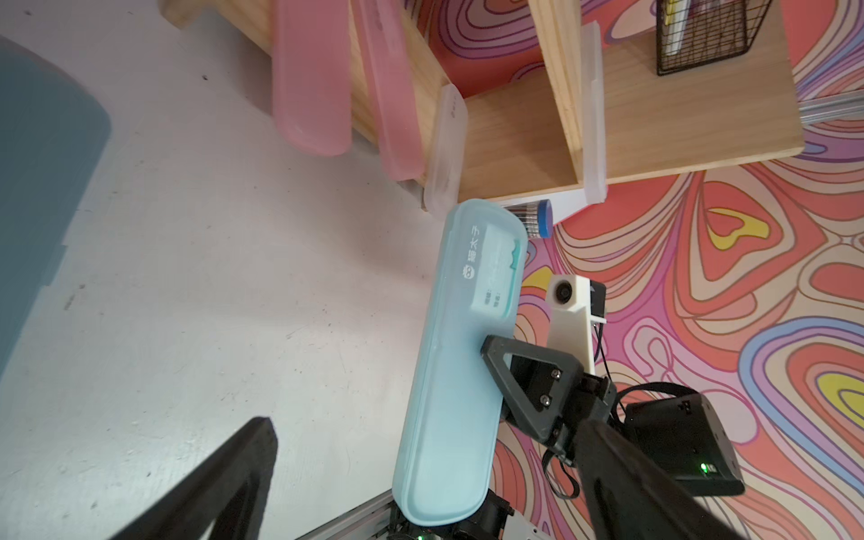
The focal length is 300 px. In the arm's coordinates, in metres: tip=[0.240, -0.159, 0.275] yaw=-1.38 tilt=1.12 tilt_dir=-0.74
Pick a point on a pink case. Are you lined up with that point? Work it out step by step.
Pink case: at (310, 25)
Going straight down, the gripper lands at: (141, 355)
Error right in the image: about 0.072 m
Error up in the image: about 0.268 m
Image right, in the arm's axes = (cos(yaw), sin(yaw)) = (cos(-1.38), sin(-1.38)) = (0.190, -0.982)
Image up, in the arm's axes = (-sin(yaw), cos(yaw)) = (0.982, 0.190)
Move = error right * image right + error up * image up = 0.072 * (0.190, -0.982) + 0.268 * (0.982, 0.190) = (0.277, -0.020) m
New position = tip + move = (0.240, -0.159) + (0.277, -0.020) = (0.517, -0.179) m
Distance to move = sqrt(0.277^2 + (-0.020)^2) = 0.278 m
Lined up (within 0.02 m)? 0.278 >= 0.02, so no
